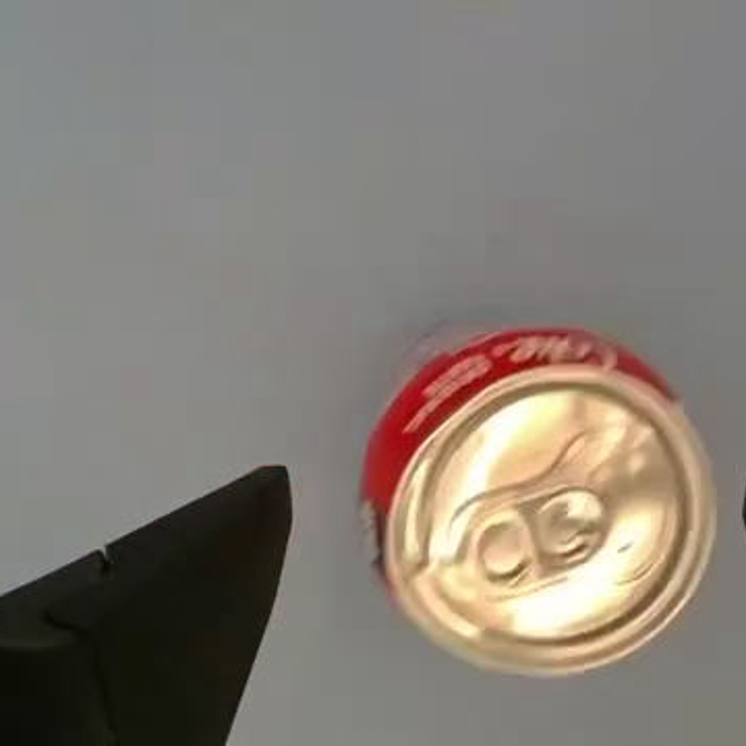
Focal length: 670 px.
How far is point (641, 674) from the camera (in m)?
0.248
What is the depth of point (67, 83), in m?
0.199
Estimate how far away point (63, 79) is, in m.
0.199
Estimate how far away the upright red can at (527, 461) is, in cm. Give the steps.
Real size ≈ 5.7 cm
Opposite edges: (493, 334), (584, 670)
Apparent size = √((584 - 493)² + (670 - 334)²) = 348 px
Depth = focal length × real size / apparent size = 670 × 5.7 / 348 = 11.0 cm
